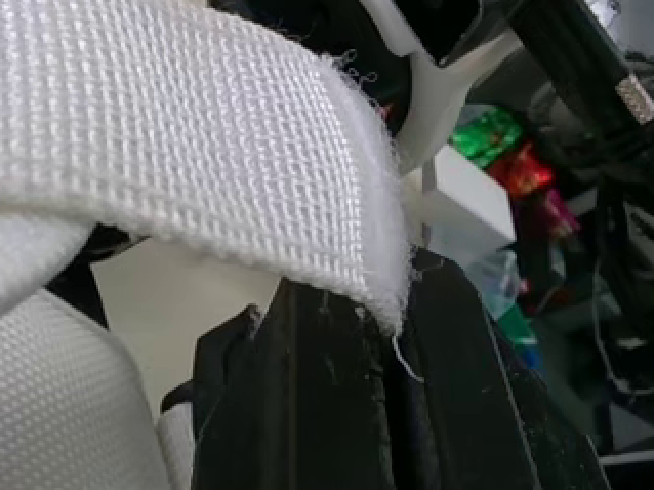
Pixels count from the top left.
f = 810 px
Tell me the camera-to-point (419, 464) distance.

That's 6.4 cm.

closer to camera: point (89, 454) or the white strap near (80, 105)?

The white strap near (80, 105), by the look of it.

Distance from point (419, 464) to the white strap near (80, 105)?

About 3.9 cm apart.

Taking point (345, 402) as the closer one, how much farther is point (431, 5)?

Something like 6.7 cm.

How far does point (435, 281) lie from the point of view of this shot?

I'd say 8.0 cm.

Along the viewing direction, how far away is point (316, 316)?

Depth: 7.3 cm.

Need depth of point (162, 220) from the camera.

Looks like 6.4 cm.

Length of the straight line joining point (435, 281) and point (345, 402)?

The distance is about 1.9 cm.

